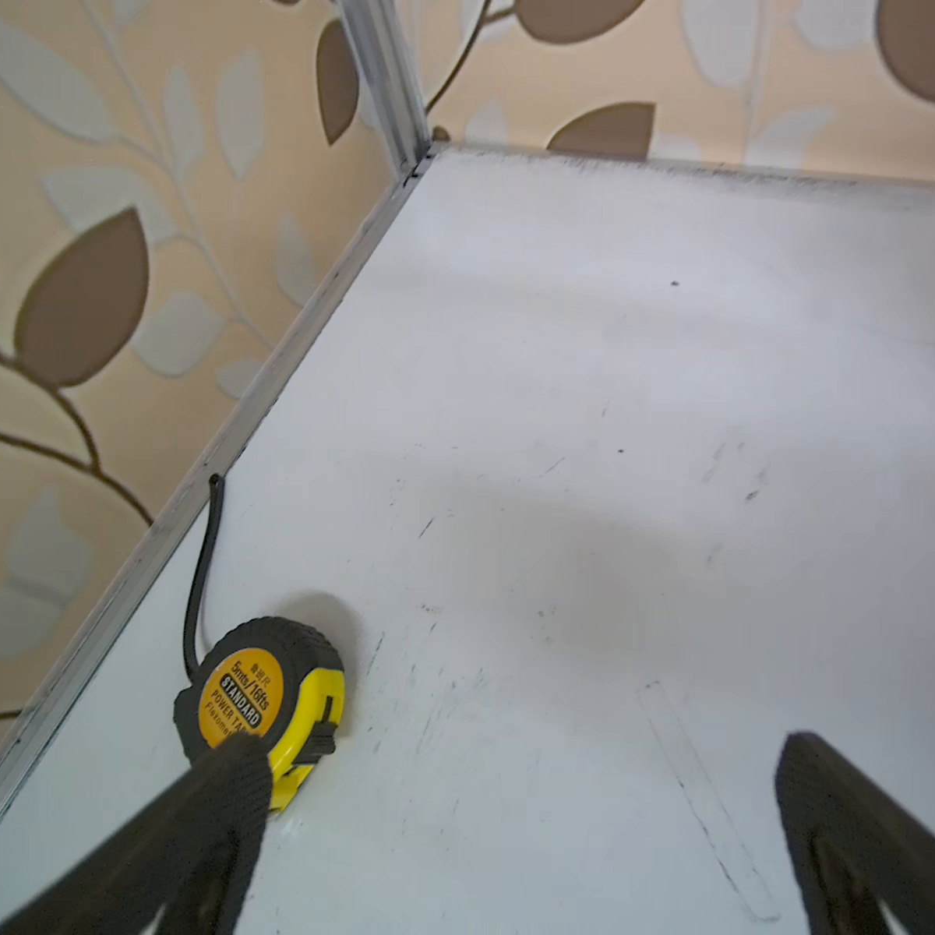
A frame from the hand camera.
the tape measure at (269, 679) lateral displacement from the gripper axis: 113 millimetres to the left
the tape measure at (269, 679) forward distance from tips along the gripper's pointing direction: 110 millimetres
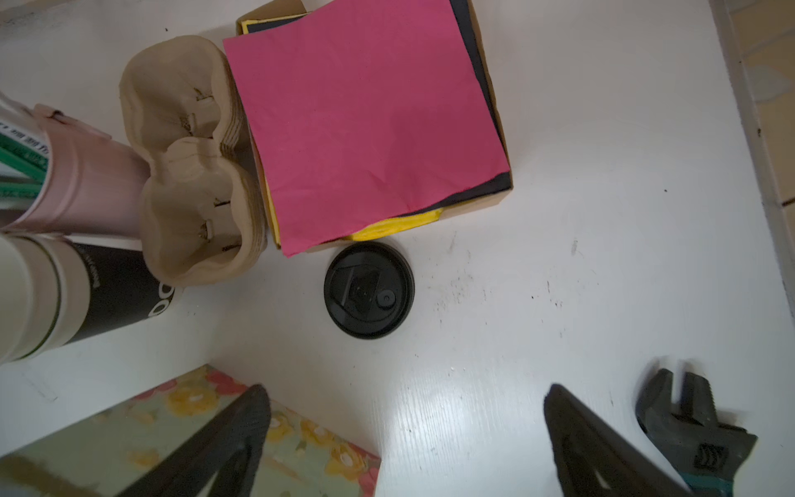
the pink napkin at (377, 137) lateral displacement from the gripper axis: 23 millimetres to the left
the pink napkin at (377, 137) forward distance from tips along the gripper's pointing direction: 194 millimetres
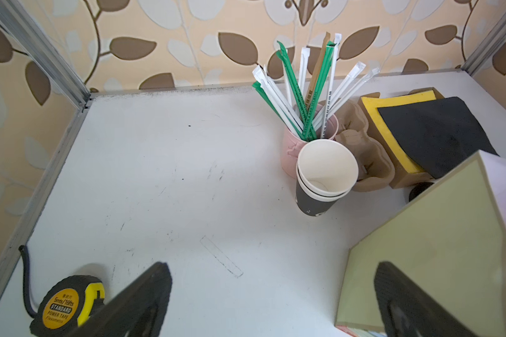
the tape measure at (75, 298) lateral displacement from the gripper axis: 264 millimetres to the left
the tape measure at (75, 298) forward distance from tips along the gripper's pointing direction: 112 millimetres
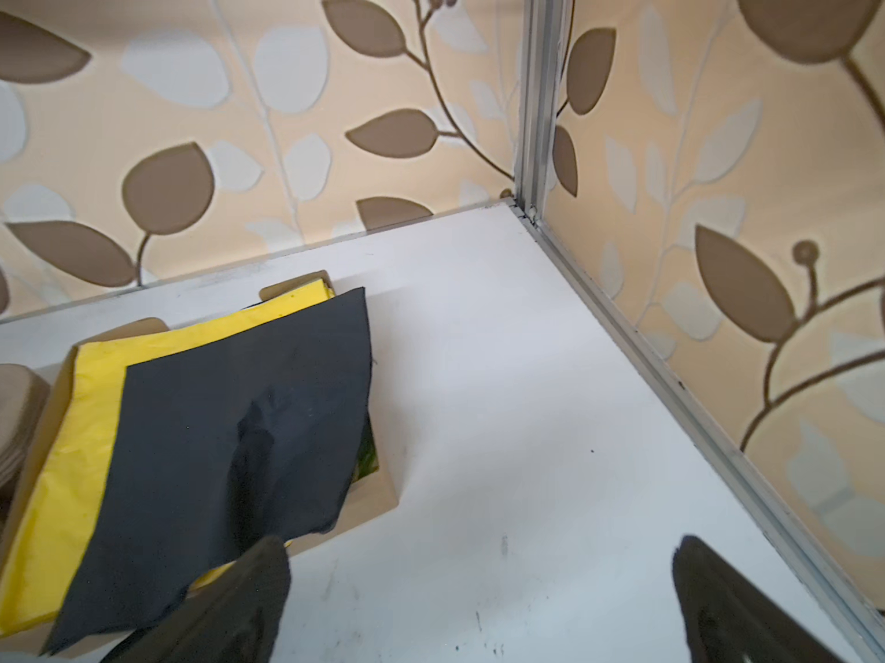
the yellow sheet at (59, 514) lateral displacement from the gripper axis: 256 millimetres to the left
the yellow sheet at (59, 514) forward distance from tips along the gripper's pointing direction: 108 millimetres
